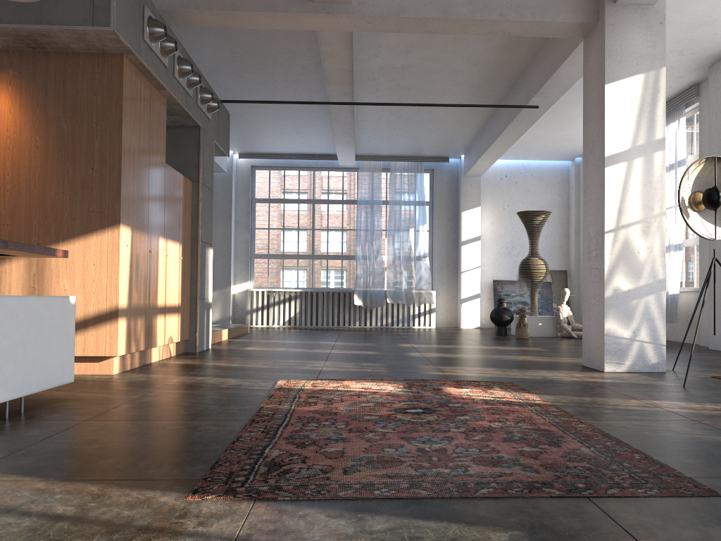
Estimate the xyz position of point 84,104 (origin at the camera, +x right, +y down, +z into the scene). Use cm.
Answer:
(-255, -151, 524)

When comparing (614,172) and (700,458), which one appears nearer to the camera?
(700,458)

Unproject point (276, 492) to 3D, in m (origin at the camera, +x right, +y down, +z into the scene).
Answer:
(-0.37, 0.70, 2.09)

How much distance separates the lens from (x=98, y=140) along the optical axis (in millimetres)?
5240

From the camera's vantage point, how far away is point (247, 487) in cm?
215

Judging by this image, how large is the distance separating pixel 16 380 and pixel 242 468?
173 cm

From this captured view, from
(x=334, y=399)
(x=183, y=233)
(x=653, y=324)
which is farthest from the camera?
(x=183, y=233)

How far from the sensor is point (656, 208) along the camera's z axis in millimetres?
5866

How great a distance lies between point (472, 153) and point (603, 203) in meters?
7.58

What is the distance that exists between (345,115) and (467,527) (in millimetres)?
8558

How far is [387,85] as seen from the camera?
967 centimetres

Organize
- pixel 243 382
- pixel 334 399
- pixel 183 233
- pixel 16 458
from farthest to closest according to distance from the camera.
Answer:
pixel 183 233 > pixel 243 382 > pixel 334 399 > pixel 16 458

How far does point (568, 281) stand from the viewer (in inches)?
585

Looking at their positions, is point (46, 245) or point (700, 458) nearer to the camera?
point (700, 458)

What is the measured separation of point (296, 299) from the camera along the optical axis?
14.2 m

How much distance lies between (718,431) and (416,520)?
207 centimetres

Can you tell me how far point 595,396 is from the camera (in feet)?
14.0

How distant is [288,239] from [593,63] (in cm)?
949

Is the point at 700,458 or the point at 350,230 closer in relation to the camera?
the point at 700,458

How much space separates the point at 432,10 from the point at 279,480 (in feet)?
16.7

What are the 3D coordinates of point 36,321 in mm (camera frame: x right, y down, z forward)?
(-1987, 212, 3533)

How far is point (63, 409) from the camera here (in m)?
3.61

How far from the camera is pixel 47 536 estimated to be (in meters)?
1.71
